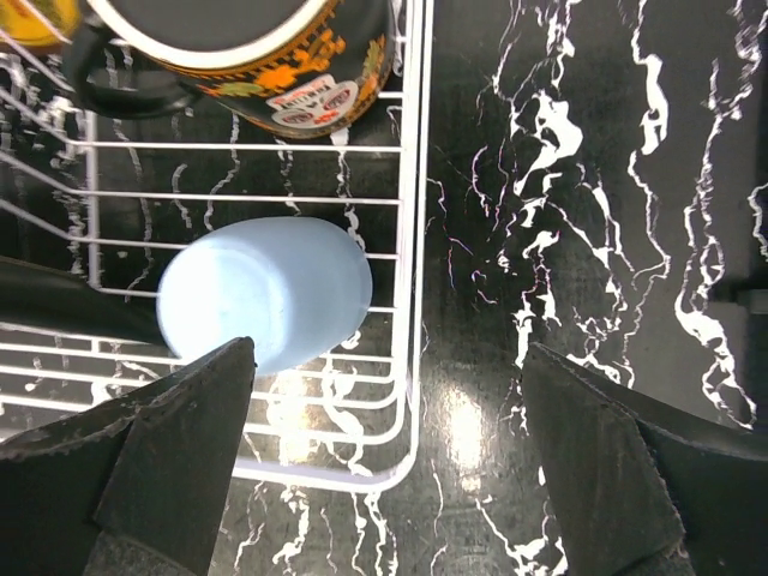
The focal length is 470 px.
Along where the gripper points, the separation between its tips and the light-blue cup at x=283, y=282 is 3.3 cm.
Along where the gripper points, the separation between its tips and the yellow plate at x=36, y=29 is 22.2 cm.
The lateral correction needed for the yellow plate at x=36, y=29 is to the left.
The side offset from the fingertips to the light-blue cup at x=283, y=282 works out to 3.7 cm left.
